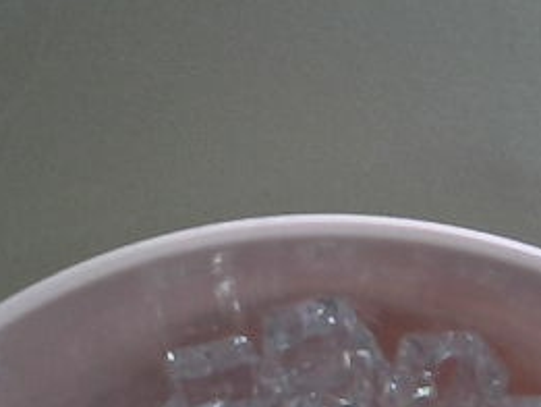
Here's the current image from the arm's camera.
The camera sees pixel 386,318 at a depth of 19.7 cm.
Going straight from pixel 386,318 to pixel 30,3 covers 13.0 cm.
In this image, pixel 357,190 is behind pixel 115,329 by roughly 6.7 cm.
